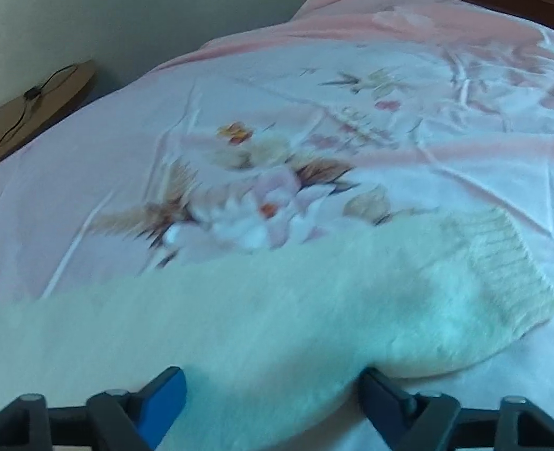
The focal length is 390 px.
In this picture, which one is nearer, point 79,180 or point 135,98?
point 79,180

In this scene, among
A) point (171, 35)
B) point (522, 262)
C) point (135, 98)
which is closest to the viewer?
point (522, 262)

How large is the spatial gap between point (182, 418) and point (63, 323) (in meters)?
0.092

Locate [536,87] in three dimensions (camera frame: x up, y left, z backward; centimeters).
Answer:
(14.6, -25.3, -30.8)

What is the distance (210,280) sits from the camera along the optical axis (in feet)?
0.629

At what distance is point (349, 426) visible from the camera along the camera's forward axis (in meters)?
0.131

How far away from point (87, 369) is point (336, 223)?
0.148m

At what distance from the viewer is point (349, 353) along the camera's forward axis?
15.1 centimetres

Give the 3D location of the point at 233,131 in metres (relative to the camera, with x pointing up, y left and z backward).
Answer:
(0.073, 0.033, -0.296)

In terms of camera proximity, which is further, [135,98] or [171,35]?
[171,35]

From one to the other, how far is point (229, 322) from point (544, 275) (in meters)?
0.159

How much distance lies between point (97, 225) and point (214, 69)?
0.797ft

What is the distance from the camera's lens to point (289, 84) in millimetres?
350

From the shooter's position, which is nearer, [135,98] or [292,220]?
[292,220]

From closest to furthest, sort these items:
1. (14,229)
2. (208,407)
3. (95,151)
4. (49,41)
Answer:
(208,407)
(14,229)
(95,151)
(49,41)

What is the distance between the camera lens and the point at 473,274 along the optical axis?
173mm

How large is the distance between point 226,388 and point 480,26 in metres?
0.493

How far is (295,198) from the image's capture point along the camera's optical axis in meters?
0.229

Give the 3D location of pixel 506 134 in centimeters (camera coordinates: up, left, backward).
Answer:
(7.6, -17.5, -26.0)

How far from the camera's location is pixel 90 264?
213 mm

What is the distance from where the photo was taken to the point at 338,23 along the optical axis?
0.464m

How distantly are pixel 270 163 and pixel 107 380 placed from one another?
0.166 metres

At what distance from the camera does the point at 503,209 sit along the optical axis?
0.199 m
